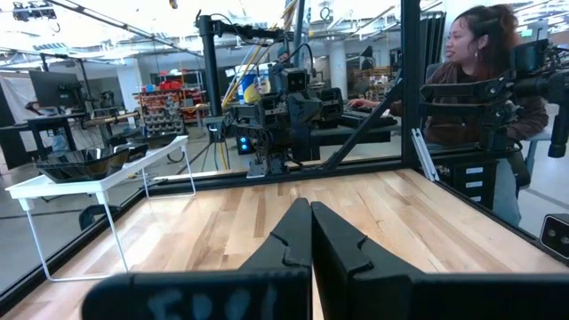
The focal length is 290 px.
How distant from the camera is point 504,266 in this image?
31.5 centimetres

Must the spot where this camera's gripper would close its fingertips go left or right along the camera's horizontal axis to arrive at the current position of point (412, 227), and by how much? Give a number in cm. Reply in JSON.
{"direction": "right", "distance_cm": 16.6}

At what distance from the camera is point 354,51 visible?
11.961 feet

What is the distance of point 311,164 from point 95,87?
4460mm

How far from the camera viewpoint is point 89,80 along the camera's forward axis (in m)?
3.98

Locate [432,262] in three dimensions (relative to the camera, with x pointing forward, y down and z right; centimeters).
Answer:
(33.5, 11.7, 17.0)

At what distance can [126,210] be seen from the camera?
1.880 ft

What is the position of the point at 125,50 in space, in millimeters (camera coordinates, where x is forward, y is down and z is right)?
(3931, -1549, -2222)

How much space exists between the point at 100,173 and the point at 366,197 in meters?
0.41

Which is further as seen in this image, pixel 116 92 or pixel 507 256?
pixel 116 92

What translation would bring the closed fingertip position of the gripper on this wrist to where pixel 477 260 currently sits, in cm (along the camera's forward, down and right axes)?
(21.8, 9.4, 20.9)

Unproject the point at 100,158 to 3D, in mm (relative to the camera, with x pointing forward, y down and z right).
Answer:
(396, -5, -259)

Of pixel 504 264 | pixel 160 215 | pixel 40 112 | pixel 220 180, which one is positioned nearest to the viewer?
pixel 504 264

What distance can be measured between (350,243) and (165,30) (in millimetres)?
4551

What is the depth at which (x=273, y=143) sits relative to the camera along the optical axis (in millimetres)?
727

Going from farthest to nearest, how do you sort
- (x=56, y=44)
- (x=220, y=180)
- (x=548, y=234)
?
(x=56, y=44), (x=220, y=180), (x=548, y=234)

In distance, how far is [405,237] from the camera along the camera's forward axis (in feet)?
1.25

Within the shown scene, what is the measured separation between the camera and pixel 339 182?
0.57 m

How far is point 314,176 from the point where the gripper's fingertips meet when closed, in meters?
0.52

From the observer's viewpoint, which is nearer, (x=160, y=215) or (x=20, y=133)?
(x=160, y=215)

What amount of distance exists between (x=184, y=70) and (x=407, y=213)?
4.12 meters

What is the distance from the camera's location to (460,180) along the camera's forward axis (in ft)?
2.36

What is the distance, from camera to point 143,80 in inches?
160.76

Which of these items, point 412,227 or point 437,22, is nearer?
point 412,227

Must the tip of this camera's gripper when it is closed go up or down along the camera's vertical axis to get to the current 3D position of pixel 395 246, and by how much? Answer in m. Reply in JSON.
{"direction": "down", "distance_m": 0.089}

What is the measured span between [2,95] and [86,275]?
4.74 m

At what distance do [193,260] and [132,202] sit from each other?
30.4 centimetres
